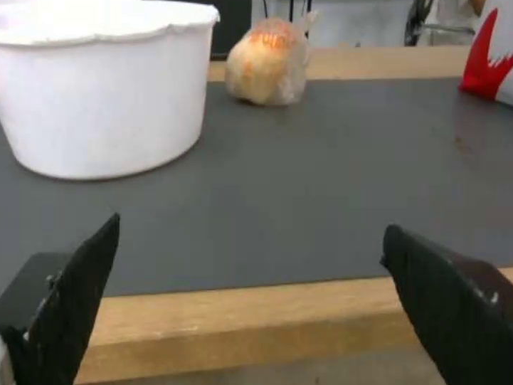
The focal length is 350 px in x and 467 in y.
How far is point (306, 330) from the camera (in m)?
0.196
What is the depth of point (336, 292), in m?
0.207
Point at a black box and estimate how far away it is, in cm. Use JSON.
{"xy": [232, 1], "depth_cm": 61.9}
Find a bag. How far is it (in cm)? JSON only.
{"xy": [267, 61], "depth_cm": 40.8}
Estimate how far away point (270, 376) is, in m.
1.185
